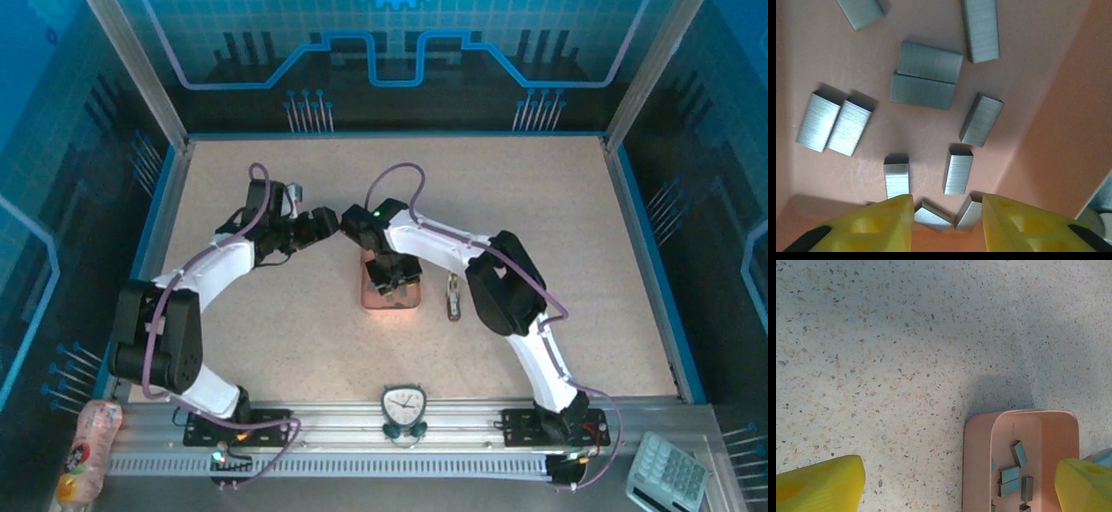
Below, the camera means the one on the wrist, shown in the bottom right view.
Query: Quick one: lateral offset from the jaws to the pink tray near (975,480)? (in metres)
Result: right: 0.014 m
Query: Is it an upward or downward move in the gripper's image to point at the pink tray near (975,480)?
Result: down
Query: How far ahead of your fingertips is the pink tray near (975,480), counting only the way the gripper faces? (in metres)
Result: approximately 0.070 m
